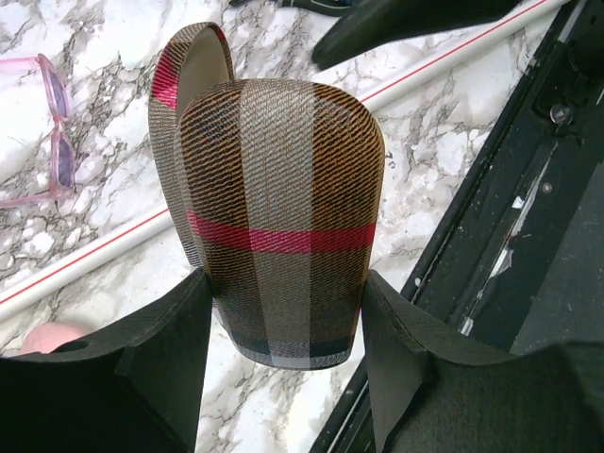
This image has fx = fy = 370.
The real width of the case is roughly 6.9 cm.
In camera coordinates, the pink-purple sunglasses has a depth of 39.8 cm.
